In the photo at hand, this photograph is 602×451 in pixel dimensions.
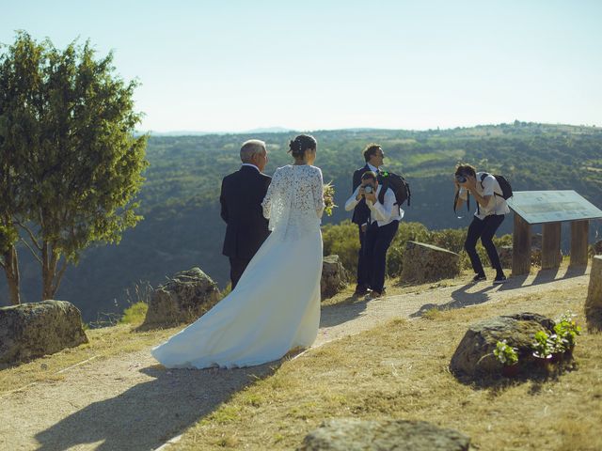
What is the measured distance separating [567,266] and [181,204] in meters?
59.6

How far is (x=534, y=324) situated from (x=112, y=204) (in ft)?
35.9

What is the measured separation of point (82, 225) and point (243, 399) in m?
10.2

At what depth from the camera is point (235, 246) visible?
719 centimetres

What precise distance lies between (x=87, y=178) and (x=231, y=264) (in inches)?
307

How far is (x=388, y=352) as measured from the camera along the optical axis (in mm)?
6148

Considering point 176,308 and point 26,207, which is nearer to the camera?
point 176,308

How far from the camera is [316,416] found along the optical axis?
4617 millimetres

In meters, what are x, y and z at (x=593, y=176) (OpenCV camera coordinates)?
(22.95, -3.88, 51.25)

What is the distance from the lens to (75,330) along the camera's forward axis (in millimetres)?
8781

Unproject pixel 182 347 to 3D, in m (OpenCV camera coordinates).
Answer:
(-1.15, 1.19, 6.35)

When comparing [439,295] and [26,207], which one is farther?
[26,207]

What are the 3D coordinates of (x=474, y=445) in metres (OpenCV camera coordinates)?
(1.01, 1.28, 3.78)

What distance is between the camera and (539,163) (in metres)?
63.2

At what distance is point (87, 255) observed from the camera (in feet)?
192

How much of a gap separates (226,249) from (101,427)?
2.62 metres

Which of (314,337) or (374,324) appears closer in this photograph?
(314,337)

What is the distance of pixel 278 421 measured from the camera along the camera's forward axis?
4.64 meters

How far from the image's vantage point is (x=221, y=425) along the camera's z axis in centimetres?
480

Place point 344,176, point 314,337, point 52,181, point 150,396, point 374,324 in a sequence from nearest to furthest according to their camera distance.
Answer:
point 150,396 < point 314,337 < point 374,324 < point 52,181 < point 344,176

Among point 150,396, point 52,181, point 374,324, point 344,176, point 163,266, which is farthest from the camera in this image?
point 344,176

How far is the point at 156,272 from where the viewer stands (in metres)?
55.0

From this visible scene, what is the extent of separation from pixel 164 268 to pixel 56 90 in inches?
1683
